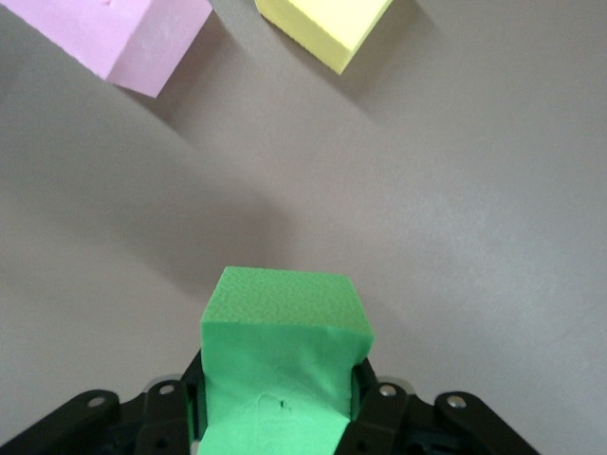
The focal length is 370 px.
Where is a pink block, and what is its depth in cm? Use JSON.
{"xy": [131, 42], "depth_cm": 16.8}
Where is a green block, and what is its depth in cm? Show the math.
Pixel: (287, 334)
Opposite edges: (203, 360), (356, 364)
Size in the image = √((356 - 203)² + (364 - 360)²) = 153 px
Actual size ≈ 5.2 cm
Depth = focal length × actual size / size in the image = 370 × 5.2 / 153 = 12.6 cm
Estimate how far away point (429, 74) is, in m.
0.22
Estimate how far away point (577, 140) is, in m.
0.23
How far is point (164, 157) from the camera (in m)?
0.23
